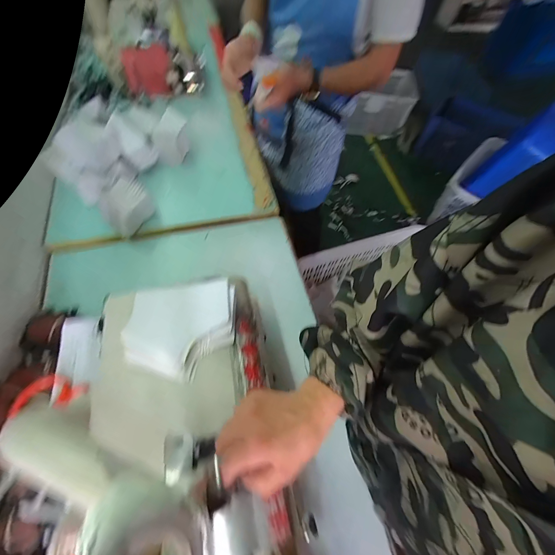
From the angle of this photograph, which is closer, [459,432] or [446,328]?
[459,432]

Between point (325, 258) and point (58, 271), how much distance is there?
91.2 centimetres

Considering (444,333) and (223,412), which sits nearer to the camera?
(444,333)

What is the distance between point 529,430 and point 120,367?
0.412 metres

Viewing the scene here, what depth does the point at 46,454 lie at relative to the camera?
227 millimetres

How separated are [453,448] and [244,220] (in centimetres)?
56.3

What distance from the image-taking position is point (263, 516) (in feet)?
0.986

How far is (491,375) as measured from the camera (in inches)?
7.41

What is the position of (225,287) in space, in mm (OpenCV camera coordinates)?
(-78, 15, 400)

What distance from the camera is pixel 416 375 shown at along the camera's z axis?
242mm

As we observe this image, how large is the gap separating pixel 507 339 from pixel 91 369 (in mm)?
546

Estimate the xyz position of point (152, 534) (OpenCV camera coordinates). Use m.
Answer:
(-0.064, 0.132, 0.137)

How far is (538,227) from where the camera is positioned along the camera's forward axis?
17.9 centimetres

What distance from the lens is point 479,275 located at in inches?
8.28

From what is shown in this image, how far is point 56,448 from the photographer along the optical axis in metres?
0.232

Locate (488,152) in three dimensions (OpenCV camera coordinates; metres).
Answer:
(1.367, -0.812, 1.734)

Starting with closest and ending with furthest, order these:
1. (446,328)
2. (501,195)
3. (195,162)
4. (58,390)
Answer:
1. (501,195)
2. (446,328)
3. (58,390)
4. (195,162)

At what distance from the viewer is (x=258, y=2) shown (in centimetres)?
68.3

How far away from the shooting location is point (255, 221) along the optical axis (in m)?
0.654

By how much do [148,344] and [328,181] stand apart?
2.534 ft

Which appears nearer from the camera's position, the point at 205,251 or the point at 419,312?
the point at 419,312

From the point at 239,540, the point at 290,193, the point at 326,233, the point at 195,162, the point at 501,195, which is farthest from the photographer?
the point at 326,233

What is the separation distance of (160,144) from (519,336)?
2.712ft
